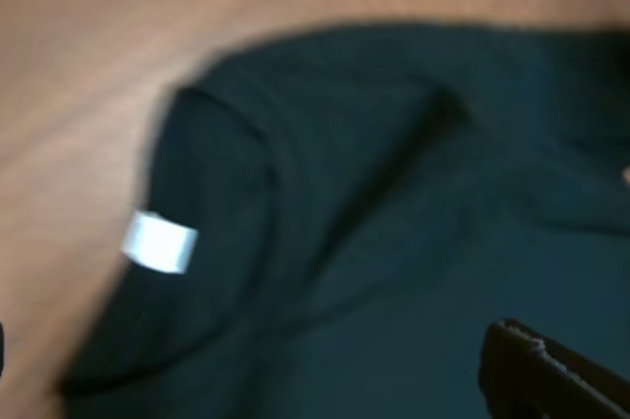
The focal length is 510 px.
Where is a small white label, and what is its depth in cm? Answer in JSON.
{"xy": [159, 242], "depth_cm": 29.6}
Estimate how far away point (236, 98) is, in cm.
31.9
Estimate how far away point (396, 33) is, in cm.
34.3
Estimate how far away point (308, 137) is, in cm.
31.9
